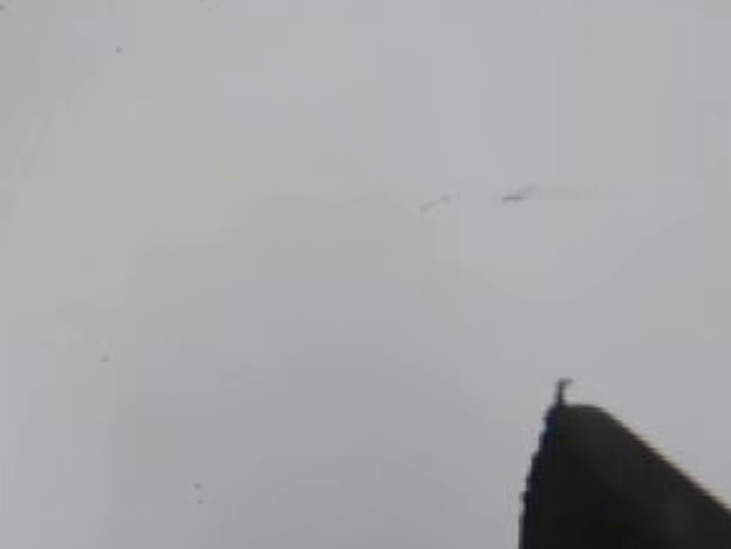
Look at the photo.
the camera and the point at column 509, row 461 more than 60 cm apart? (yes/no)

No.

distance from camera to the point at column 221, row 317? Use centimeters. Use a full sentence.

In this image, the depth of the point at column 221, row 317 is roughly 34.4 cm.

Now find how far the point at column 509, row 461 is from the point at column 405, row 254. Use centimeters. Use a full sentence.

The 3D distance between the point at column 405, row 254 and the point at column 509, row 461 comes to 6.8 cm.

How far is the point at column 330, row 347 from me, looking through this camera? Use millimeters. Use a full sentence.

The point at column 330, row 347 lies at roughly 342 mm from the camera.

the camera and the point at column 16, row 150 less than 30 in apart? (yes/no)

Yes.

